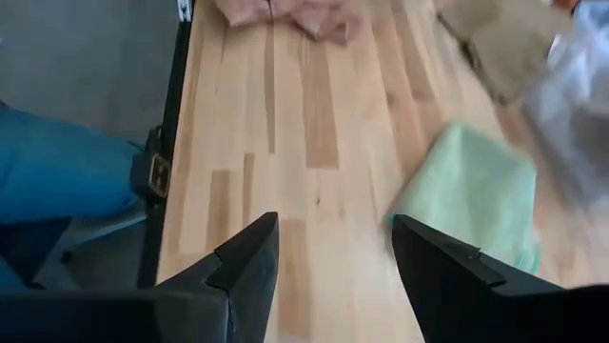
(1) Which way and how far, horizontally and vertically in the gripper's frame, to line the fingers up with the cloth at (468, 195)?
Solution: right by 19.3 cm and down by 10.9 cm
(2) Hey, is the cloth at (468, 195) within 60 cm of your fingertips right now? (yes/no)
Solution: yes
